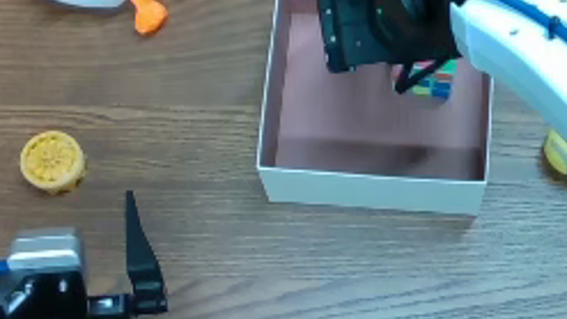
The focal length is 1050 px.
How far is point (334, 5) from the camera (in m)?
0.774
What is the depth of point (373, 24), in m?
0.764
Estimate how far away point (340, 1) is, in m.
0.774
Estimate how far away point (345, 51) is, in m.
0.773
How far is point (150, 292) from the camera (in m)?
0.724
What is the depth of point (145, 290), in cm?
72.0
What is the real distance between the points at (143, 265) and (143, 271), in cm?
0.5
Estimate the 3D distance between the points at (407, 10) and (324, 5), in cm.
19.3
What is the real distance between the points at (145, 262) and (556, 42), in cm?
32.6
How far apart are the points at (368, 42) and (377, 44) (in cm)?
0.7
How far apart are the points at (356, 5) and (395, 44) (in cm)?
4.6
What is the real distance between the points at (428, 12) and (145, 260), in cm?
26.3
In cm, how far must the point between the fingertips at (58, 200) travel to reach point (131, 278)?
9.1
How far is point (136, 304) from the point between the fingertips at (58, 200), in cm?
9.5
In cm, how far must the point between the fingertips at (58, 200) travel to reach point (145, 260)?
9.5
